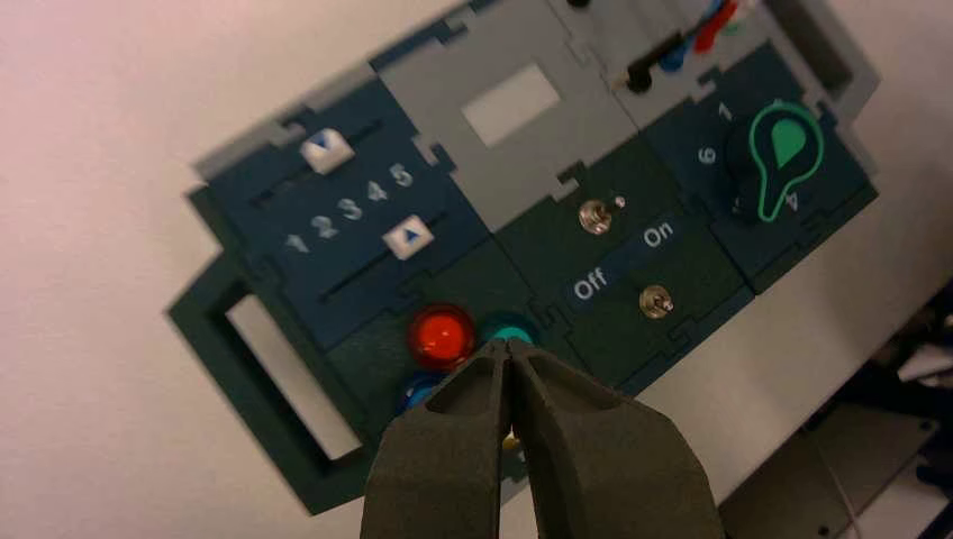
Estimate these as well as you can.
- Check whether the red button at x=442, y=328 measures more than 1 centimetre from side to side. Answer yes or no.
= yes
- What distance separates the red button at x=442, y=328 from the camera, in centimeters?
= 23
